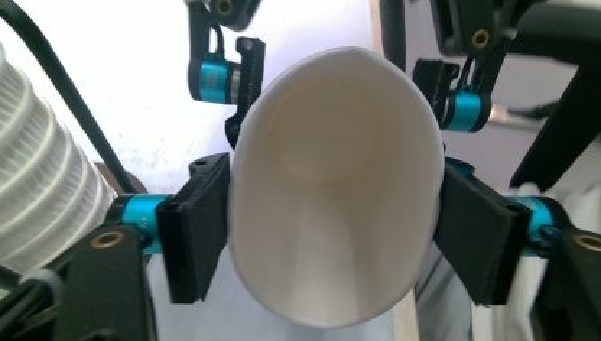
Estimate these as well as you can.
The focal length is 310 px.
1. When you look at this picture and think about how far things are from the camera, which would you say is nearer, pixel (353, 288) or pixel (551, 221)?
pixel (551, 221)
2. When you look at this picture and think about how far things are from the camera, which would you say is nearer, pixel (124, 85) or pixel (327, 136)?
pixel (327, 136)
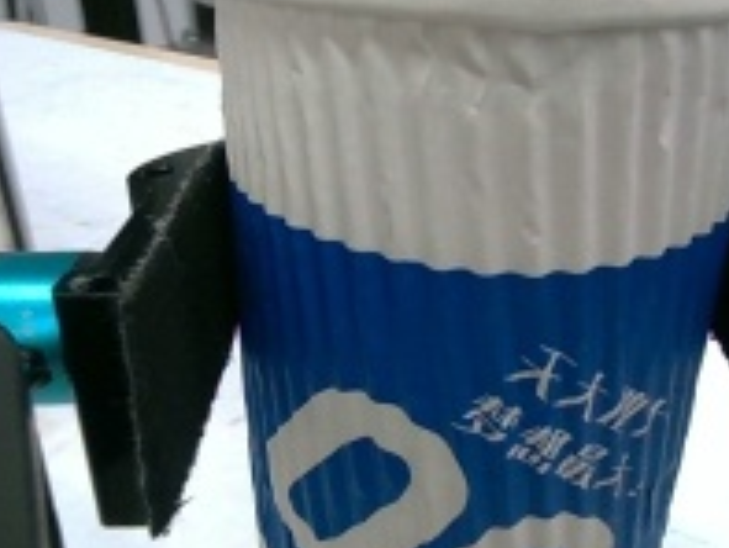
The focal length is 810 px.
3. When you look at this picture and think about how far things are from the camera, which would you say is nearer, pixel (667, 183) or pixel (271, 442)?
pixel (667, 183)
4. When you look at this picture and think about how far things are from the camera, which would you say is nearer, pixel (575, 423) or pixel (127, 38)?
pixel (575, 423)
